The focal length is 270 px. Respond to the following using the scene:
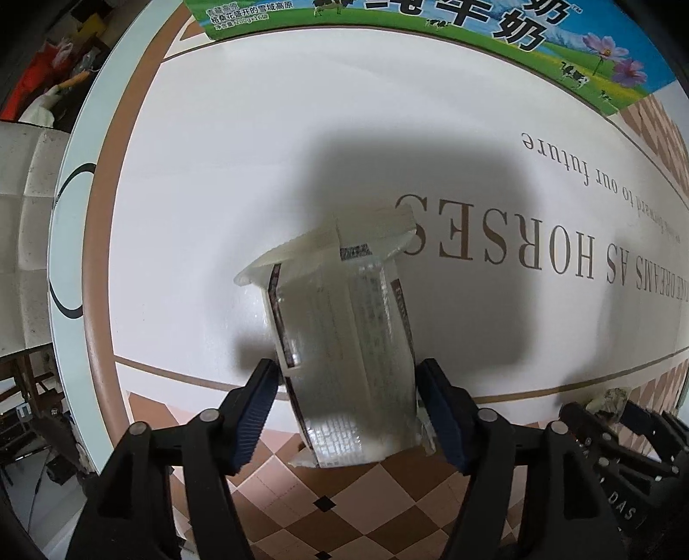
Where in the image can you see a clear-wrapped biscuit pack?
(344, 327)

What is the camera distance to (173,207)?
0.477 feet

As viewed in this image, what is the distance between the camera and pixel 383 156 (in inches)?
5.65

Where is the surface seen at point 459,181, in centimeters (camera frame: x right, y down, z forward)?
(7.0, -6.9, 14.3)

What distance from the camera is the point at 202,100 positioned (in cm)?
14.0

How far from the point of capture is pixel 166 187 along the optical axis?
0.145 meters

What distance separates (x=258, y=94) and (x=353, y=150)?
85 mm

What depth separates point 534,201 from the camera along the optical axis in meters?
0.142

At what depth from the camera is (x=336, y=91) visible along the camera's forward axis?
0.140 m

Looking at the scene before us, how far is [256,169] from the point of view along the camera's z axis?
0.144 metres

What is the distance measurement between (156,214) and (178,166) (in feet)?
0.123

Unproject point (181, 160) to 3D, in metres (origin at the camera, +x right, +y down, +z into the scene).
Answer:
(-0.117, -0.094, 0.144)

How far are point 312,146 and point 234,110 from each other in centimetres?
7.0

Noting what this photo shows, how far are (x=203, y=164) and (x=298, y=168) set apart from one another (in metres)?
0.068

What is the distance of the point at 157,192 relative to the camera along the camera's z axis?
0.475ft
